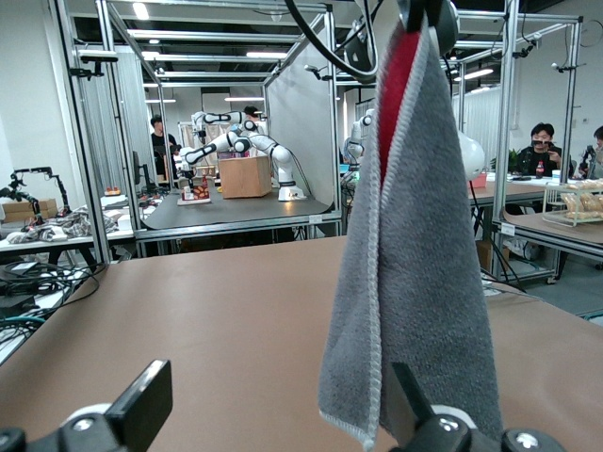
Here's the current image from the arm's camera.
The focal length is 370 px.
How much should the hand move in the plane at right angles to the fingers to point right at the towel located at (415, 255) in m? Translate 0.062 metres to the right and 0.050 metres up.
How much approach distance remains between the fingertips and the towel located at (415, 255) in m? 0.009 metres ahead.
